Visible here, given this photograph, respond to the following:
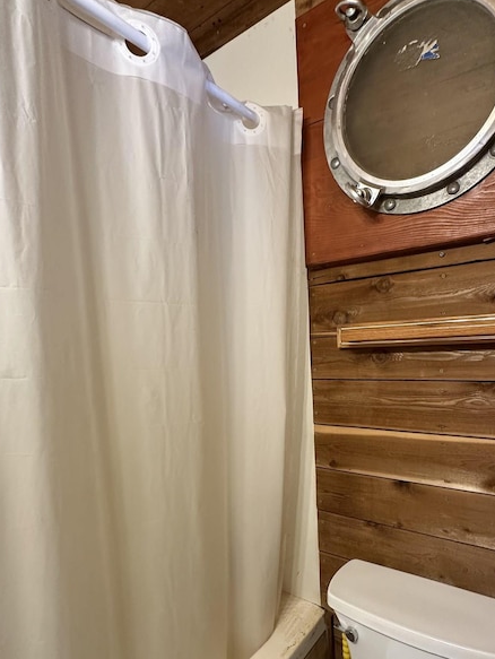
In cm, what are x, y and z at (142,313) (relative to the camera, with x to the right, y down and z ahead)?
(-20, -2, 82)

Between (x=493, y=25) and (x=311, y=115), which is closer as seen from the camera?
(x=493, y=25)

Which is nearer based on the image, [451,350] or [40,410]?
[40,410]

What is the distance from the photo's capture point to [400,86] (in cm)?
97

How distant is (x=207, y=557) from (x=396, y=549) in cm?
49

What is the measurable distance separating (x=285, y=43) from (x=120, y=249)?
817 mm

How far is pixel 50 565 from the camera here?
605 millimetres

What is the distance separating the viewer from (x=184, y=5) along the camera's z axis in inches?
49.8

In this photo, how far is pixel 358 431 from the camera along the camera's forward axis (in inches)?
40.2

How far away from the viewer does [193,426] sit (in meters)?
0.85

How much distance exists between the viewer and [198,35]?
1.37 metres

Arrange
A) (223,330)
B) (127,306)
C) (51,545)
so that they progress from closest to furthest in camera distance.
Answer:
(51,545)
(127,306)
(223,330)

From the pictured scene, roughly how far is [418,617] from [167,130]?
1125 millimetres

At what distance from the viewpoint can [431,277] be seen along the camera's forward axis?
3.00ft

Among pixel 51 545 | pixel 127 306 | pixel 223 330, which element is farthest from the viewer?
pixel 223 330

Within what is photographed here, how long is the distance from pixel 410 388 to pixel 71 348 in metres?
0.74

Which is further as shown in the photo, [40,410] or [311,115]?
[311,115]

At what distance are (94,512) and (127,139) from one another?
698 mm

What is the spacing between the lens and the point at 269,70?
125 cm

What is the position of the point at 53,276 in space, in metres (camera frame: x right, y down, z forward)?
(-0.31, -0.08, 0.69)

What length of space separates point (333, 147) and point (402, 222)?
0.90 ft

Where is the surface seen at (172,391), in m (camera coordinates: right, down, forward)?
(-0.15, 0.14, 0.83)

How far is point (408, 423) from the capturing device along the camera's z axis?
36.7 inches
